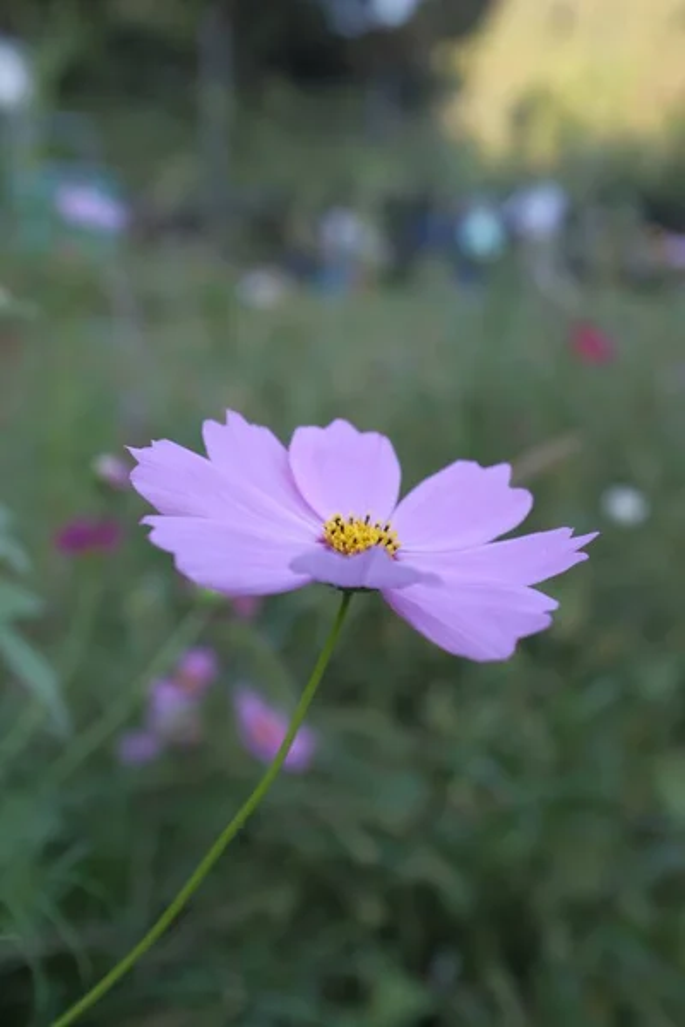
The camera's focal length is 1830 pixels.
If I'm looking through this camera, how far away is the flower center at column 358, row 536?

31.5 cm

From this vantage point, how far off is the pink petal with notched tip at column 473, row 617?

27.2 cm

So how far is the pink petal with notched tip at column 473, row 617 from the spot at column 307, row 483?

6.0 cm

Let me know the depth of the spot at column 307, row 483.

32.3 cm

Of the spot at column 185, row 473 and the spot at column 305, row 461, which lies nearer to the camera?

the spot at column 185, row 473

the depth at the spot at column 478, row 608?

27.4 cm

